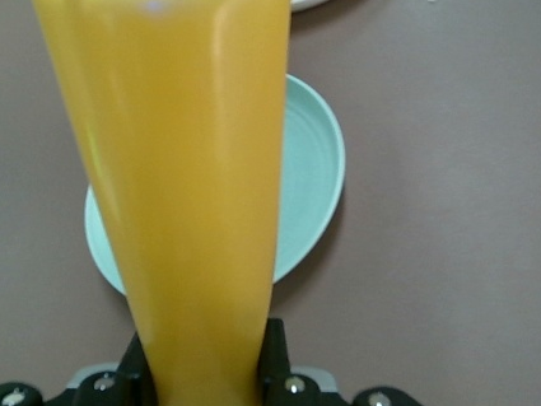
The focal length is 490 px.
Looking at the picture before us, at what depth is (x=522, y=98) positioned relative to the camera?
33.3 cm

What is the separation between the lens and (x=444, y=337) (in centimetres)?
28.0

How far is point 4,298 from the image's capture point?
385 millimetres

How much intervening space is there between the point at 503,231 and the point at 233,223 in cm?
24.7

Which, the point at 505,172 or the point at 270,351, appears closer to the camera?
the point at 270,351

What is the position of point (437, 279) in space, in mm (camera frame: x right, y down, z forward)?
(97, 44, 296)

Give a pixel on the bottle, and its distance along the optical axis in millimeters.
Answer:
(180, 177), 86 millimeters

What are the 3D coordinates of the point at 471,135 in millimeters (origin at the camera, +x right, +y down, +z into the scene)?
(134, -45, 332)

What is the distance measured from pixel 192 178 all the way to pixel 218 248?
19 millimetres

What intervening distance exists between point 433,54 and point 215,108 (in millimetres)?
335

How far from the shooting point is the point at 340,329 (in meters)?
0.30

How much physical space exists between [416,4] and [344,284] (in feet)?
0.80

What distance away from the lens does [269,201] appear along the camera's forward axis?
0.338ft

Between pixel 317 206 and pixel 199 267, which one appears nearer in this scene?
pixel 199 267

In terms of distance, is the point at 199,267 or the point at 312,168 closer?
the point at 199,267

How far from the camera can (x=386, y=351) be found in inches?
11.26

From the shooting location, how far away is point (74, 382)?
128mm

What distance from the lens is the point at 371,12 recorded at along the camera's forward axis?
0.41 m
